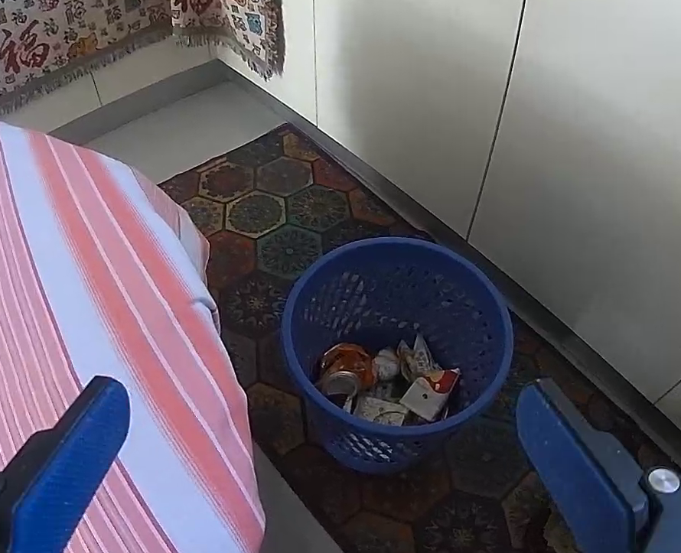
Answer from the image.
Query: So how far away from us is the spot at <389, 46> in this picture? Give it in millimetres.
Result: Depth: 667 mm.
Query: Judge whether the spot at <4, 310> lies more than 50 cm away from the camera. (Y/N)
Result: N
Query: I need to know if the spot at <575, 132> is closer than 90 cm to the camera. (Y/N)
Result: Y
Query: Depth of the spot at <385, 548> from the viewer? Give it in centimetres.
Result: 57.7 cm or so.
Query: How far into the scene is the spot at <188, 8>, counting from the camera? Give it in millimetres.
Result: Looks like 930 mm.
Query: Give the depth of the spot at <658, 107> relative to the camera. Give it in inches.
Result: Depth: 15.3 in.
